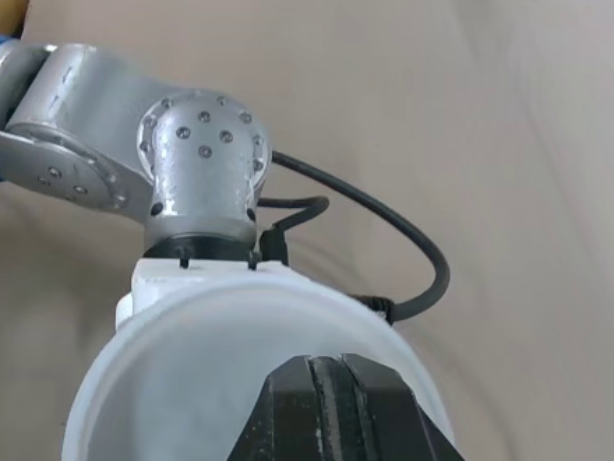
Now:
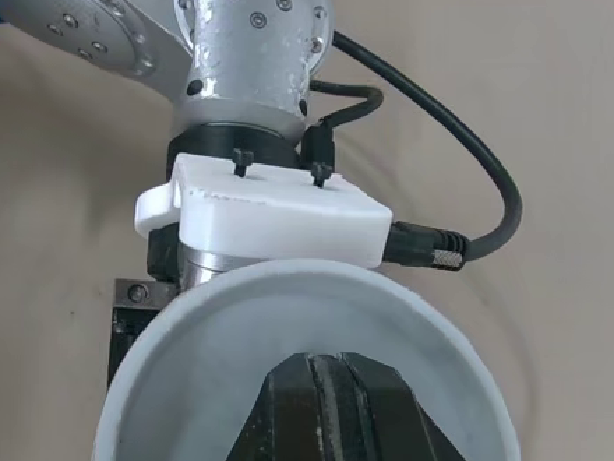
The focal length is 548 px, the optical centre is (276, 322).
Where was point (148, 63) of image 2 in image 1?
[121, 197]
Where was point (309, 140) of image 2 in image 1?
[264, 242]
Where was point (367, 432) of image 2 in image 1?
on the gripper
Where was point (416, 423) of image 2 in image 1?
on the gripper
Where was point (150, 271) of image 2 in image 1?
hidden
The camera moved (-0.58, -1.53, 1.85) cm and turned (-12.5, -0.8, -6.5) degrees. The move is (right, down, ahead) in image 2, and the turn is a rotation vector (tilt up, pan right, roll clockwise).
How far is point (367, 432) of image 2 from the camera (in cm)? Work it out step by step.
In image 1: it moves with the camera, so can't triangulate
Depth by eye ≈ 6.7 cm
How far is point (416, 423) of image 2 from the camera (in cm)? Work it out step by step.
In image 1: it moves with the camera, so can't triangulate
Depth by eye ≈ 6.9 cm
